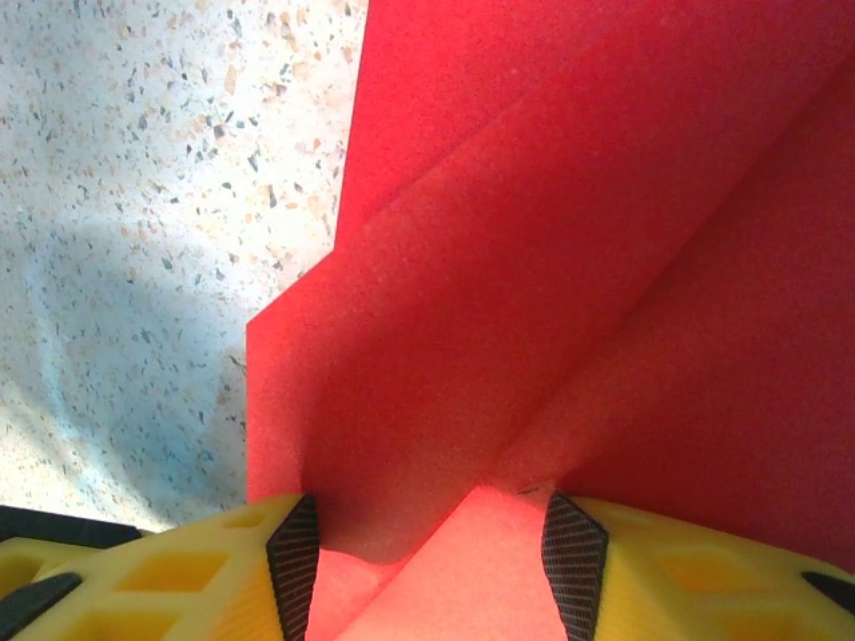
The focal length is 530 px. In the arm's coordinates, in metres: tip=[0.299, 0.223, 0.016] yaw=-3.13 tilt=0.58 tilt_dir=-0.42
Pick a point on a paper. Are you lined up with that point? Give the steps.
Paper: pixel (535, 267)
Going straight down, the gripper lands at: (445, 512)
Gap right in the picture ≈ 0.016 m
Gap up in the picture ≈ 0.046 m
Picture right, in the arm's axes = (cos(yaw), sin(yaw)) = (cos(-3.13), sin(-3.13)) = (-1.000, -0.012)
Picture up, in the arm's axes = (-sin(yaw), cos(yaw)) = (0.012, -1.000)
Move = gap right × picture right + gap up × picture up = 0.016 × (-1.000, -0.012) + 0.046 × (0.012, -1.000) = (-0.015, -0.046) m
New position = tip + move = (0.299, 0.223) + (-0.015, -0.046) = (0.284, 0.177) m
Length of the move = √((-0.015)² + (-0.046)²) = 0.048 m
Lined up (within 0.02 m)? 0.048 ≥ 0.02, so no
